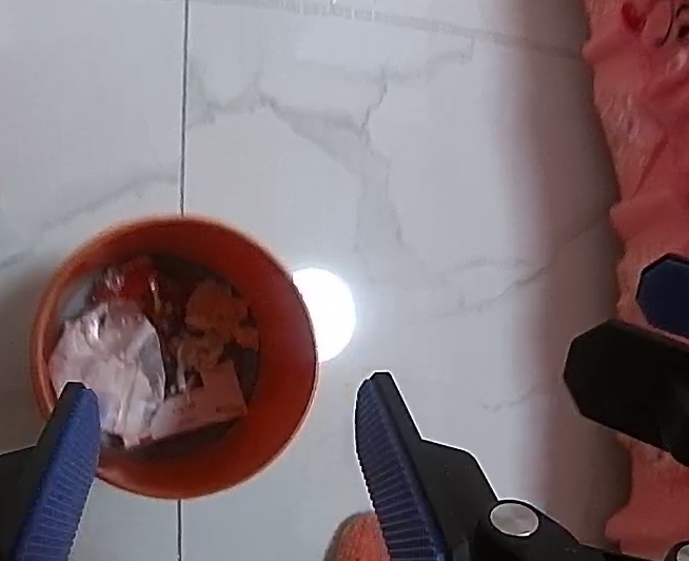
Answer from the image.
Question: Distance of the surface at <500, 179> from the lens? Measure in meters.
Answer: 0.878 meters

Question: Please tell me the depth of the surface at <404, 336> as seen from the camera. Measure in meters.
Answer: 0.800 meters

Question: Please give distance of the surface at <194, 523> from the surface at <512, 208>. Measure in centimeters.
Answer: 57.9 centimeters

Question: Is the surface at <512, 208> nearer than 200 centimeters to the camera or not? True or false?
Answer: true

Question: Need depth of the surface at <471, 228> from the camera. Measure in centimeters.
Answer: 85.1 centimeters

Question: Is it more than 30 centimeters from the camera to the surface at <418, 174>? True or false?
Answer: true

